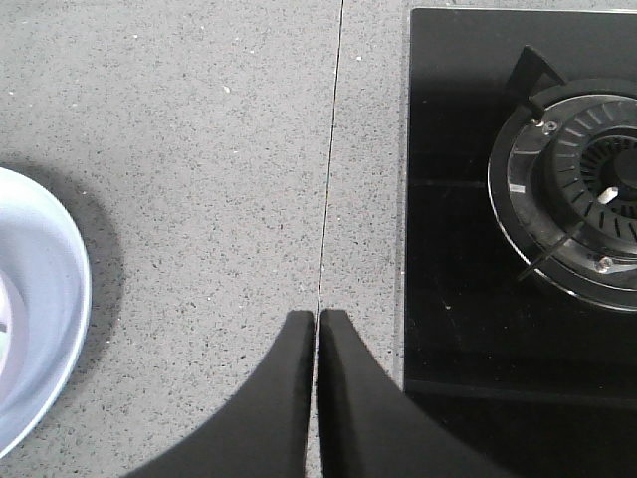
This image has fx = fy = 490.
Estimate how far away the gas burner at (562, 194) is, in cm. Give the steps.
True size ≈ 14.2 cm
Opposite edges: (562, 76), (562, 288)
Size in pixels = 288 - 76 = 212 px
Distance = focal length × true size / size in pixels = 490 × 14.2 / 212 = 32.8 cm
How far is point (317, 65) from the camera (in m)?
0.43
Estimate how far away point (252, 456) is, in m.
0.06
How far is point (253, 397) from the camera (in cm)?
7.8
